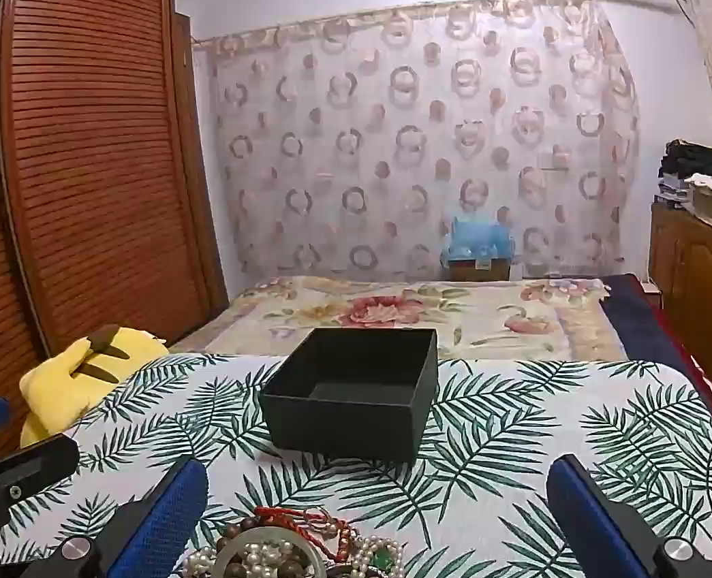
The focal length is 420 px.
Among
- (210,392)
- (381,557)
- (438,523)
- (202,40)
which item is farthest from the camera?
(202,40)

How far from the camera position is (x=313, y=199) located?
2.297 meters

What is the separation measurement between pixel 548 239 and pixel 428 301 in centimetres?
105.4

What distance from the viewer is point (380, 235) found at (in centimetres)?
227.9

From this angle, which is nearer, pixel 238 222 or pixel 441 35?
pixel 441 35

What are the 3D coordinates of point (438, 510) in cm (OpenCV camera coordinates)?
(5.6, 15.0, 25.3)

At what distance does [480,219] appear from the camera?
6.998 feet

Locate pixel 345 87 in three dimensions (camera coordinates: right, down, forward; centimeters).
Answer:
(-6.8, -108.2, 206.3)

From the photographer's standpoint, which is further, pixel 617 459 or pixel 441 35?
pixel 441 35

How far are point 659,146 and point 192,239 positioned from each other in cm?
227.7

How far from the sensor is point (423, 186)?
2.150 metres

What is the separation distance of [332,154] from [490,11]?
1.158 meters

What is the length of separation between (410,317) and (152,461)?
1025 mm

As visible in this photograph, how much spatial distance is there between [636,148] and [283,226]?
1.998 metres

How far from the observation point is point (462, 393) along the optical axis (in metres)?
0.382

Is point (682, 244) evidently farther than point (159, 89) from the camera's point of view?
Yes

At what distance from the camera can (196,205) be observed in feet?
4.763

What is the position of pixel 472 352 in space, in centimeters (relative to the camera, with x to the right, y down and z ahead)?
(29.5, 15.7, 102.8)

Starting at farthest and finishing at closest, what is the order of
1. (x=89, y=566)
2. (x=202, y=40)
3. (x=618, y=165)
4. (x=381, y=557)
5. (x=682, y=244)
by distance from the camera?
1. (x=202, y=40)
2. (x=618, y=165)
3. (x=682, y=244)
4. (x=381, y=557)
5. (x=89, y=566)

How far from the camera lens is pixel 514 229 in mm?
2084

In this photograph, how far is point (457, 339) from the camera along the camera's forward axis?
1.126 metres

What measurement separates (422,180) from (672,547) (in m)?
2.197

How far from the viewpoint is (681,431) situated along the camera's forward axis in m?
0.266
